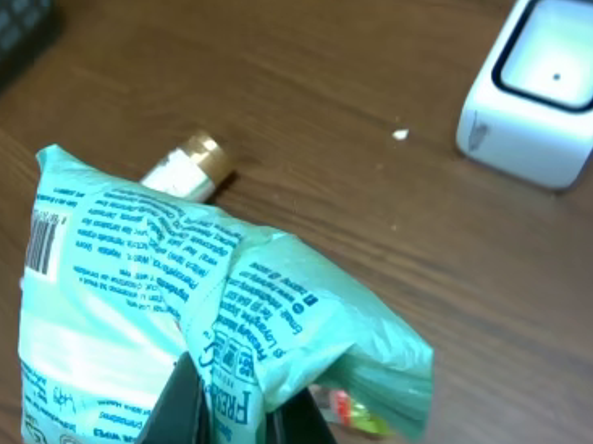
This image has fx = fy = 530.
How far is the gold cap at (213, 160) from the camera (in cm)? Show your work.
Actual span ~ 4.5 cm
Endpoints: (190, 137), (227, 175)
Span in the image = sqrt((227 - 190)**2 + (175 - 137)**2) = 53 px
Distance from the camera = focal length * actual span / span in the image = 530 * 4.5 / 53 = 45.0 cm
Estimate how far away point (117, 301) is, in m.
0.101
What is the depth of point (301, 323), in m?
0.082
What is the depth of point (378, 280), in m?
0.393
